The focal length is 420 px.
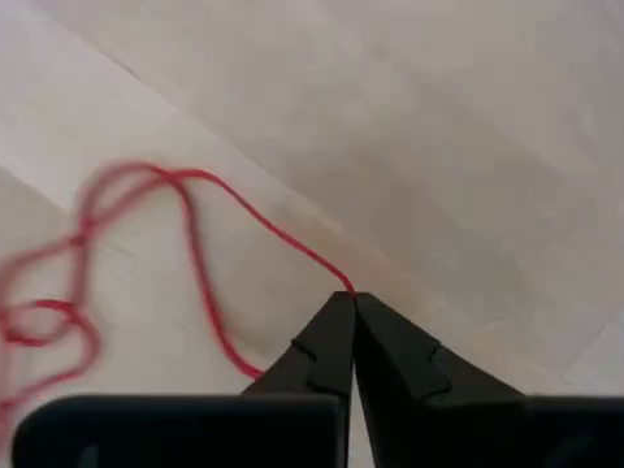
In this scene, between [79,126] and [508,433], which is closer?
[508,433]

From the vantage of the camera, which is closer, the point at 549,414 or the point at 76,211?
the point at 549,414

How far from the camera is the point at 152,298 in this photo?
0.13m

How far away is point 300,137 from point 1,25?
0.319 ft

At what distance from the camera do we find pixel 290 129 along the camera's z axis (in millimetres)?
123

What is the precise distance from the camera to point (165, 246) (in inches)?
5.10

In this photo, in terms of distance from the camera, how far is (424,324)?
12.7 centimetres

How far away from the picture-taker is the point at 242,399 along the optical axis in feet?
0.11

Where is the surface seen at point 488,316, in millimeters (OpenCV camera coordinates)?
(52, 25, 125)

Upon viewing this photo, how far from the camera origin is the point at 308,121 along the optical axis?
0.403 ft

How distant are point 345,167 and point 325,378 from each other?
0.245ft

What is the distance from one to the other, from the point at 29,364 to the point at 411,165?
0.455ft

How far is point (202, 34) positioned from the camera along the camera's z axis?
12.2 cm

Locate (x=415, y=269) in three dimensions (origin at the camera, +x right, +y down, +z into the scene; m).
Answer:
(0.031, 0.011, 0.125)

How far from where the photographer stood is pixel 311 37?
0.395 feet

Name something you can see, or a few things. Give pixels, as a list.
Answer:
- thin red rubber band [196, 247]

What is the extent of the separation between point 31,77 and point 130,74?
0.103 feet
